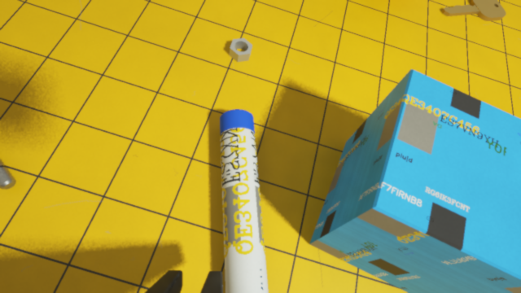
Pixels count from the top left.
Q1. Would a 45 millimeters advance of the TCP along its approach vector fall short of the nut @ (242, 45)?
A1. yes

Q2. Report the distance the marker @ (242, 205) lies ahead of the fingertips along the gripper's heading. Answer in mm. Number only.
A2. 28

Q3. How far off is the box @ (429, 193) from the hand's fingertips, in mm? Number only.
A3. 90

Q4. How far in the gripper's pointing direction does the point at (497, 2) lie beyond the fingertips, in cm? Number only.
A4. 18

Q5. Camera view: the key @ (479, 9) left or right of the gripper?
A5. right

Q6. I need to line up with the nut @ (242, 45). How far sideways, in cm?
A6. right 1

